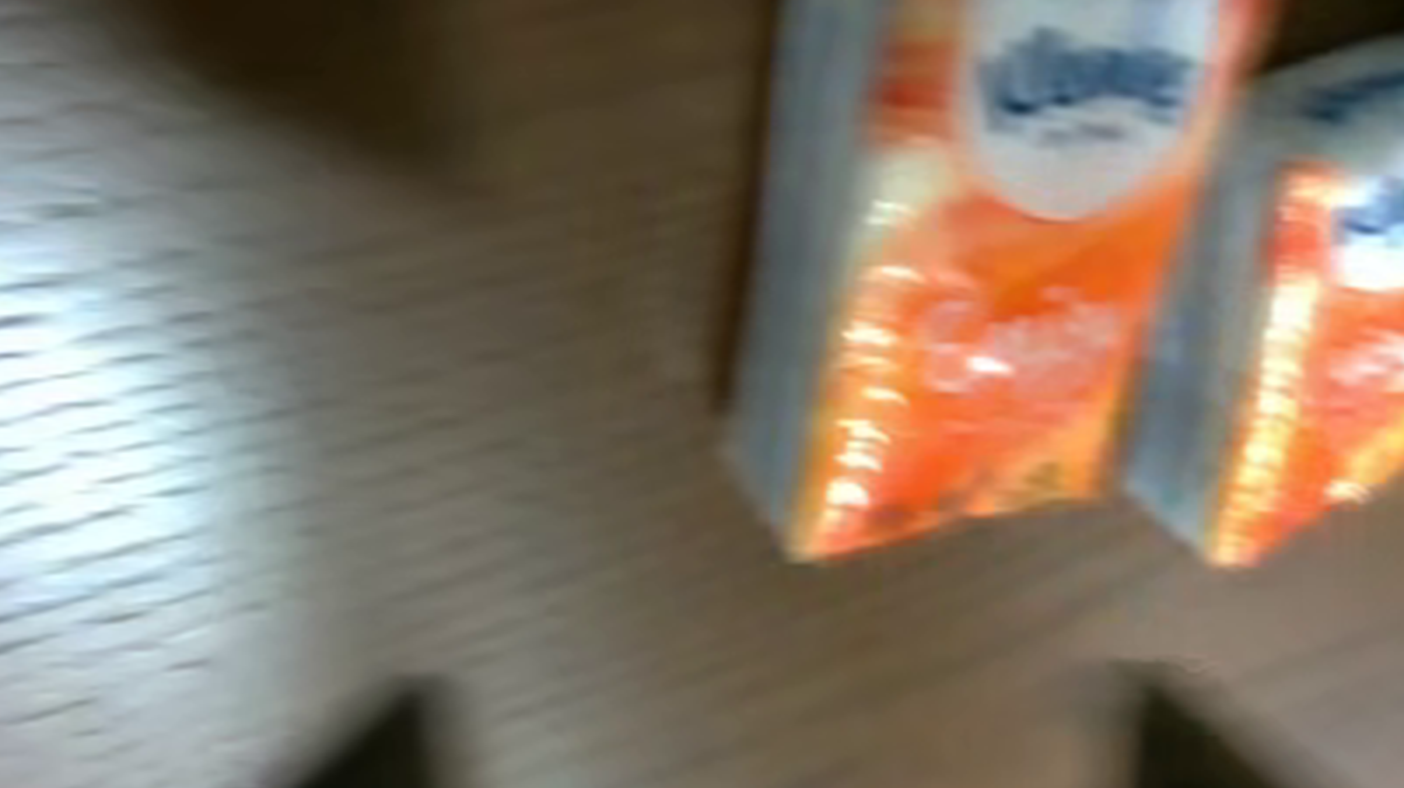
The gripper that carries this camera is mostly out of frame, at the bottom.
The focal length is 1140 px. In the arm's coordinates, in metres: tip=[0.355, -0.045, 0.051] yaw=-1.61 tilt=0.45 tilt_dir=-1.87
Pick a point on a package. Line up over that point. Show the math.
Package: at (1017, 47)
Spot straight below the gripper: (547, 388)
Error right in the picture ≈ 0.046 m
Error up in the picture ≈ 0.045 m
Picture right, in the arm's axes = (cos(yaw), sin(yaw)) = (cos(-1.61), sin(-1.61)) = (-0.039, -0.999)
Picture up, in the arm's axes = (-sin(yaw), cos(yaw)) = (0.999, -0.039)
Move = error right × picture right + error up × picture up = 0.046 × (-0.039, -0.999) + 0.045 × (0.999, -0.039) = (0.043, -0.048) m
Target = tip + move = (0.355, -0.045) + (0.043, -0.048) = (0.398, -0.093) m
Length of the move = √(0.043² + (-0.048)²) = 0.064 m
Already lined up (within 0.02 m)? 0.064 ≥ 0.02, so no
